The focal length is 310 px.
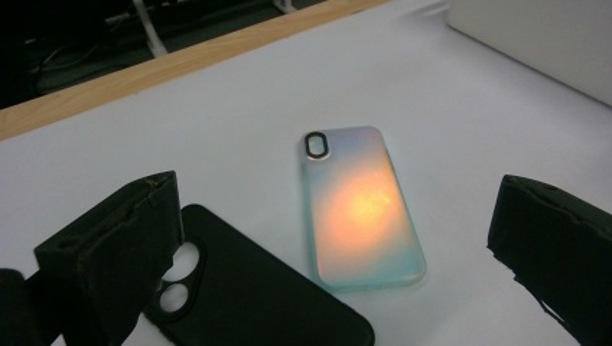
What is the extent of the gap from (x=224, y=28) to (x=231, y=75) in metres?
1.544

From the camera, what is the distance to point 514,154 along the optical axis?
0.274m

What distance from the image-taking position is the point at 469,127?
0.296 meters

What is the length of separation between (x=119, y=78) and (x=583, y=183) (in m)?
0.502

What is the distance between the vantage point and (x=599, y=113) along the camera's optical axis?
0.304 meters

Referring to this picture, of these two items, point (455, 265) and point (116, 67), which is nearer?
point (455, 265)

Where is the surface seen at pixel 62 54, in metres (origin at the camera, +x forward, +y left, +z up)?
(1.559, 1.217, 0.598)

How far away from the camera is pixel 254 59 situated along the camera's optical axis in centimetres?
37.6

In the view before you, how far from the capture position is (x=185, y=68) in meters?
0.404

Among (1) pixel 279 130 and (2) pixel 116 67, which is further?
(2) pixel 116 67

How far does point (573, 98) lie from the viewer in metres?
0.318

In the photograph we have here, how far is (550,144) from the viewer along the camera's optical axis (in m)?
0.280

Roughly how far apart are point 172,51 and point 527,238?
1.766m

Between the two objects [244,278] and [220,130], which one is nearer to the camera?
[244,278]

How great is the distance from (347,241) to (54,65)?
1872mm

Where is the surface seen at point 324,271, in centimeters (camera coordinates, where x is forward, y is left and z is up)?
(21.2, -1.3, -6.7)

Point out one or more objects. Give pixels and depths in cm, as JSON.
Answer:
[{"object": "black case", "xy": [253, 303], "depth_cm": 19.3}]

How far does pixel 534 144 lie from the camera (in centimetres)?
28.0
